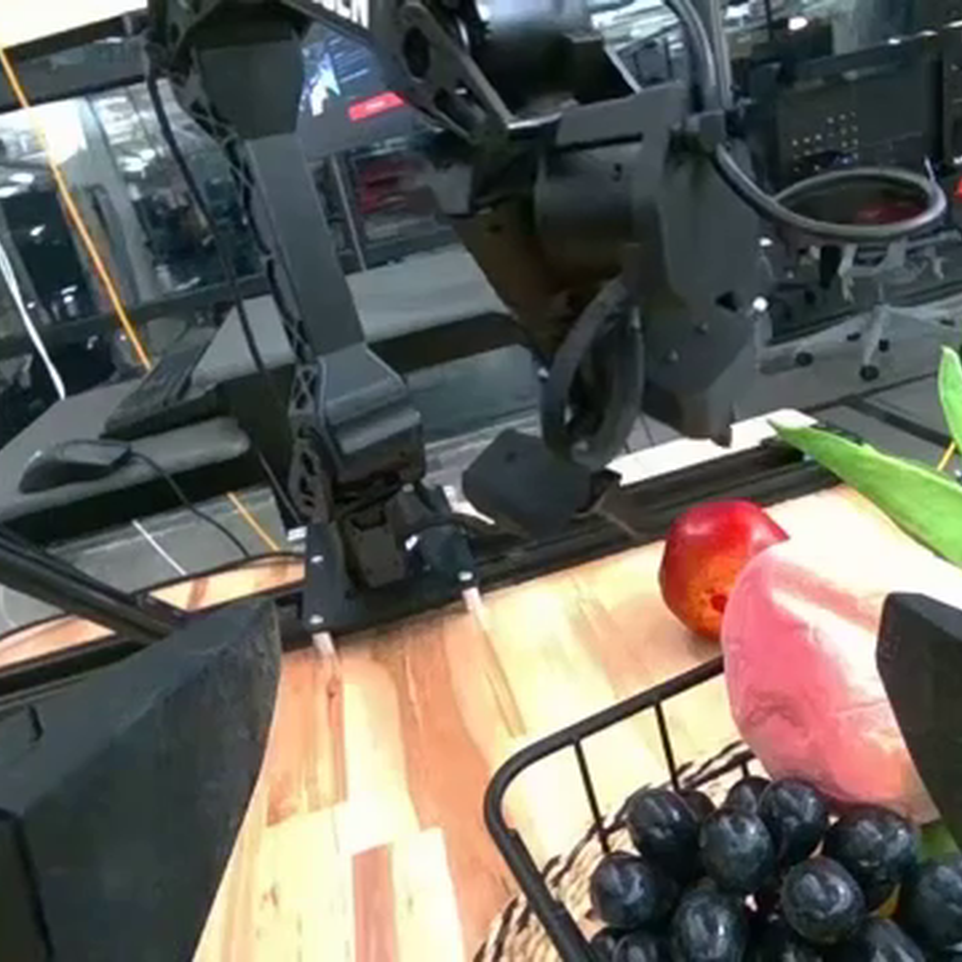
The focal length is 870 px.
fingertip aim correction toward the dark fruit at pixel 824,909 = Right: 56 millimetres / down: 93 millimetres.
forward gap from fingertips along the gripper's axis to the dark fruit at pixel 824,909 = 42 millimetres.
